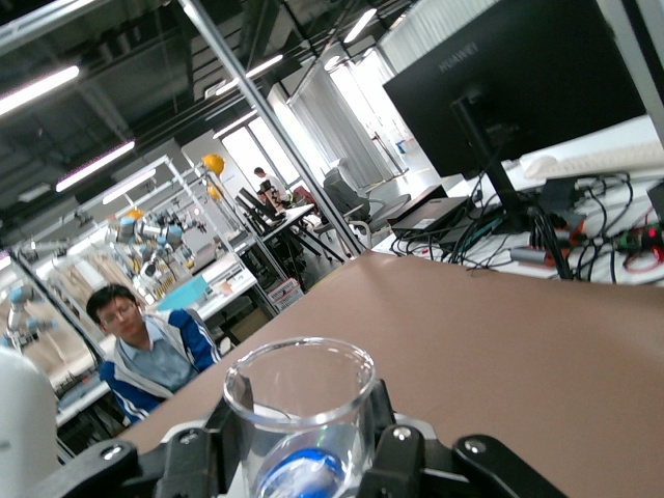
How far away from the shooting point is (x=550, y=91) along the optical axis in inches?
31.02

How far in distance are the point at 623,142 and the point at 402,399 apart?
87.2 cm

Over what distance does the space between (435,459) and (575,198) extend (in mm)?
908

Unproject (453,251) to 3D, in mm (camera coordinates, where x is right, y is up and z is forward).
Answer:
(296, -3, 997)

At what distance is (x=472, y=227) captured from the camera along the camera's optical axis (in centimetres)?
100.1

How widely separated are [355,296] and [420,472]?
1055 millimetres

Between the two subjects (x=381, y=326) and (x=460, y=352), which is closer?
(x=460, y=352)

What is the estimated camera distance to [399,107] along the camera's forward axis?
109.9 cm

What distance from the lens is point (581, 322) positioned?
1.826ft

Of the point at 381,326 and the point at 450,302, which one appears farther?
the point at 381,326

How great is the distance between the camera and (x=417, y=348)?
738 mm

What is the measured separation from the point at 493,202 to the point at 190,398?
1.050 m

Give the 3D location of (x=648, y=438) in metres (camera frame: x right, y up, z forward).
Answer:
(0.299, -0.179, 0.379)

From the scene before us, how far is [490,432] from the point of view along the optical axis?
19.19 inches

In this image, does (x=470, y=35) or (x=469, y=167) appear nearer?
(x=470, y=35)

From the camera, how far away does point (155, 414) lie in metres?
1.274

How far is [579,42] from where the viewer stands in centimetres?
70.3

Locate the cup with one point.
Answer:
(302, 413)
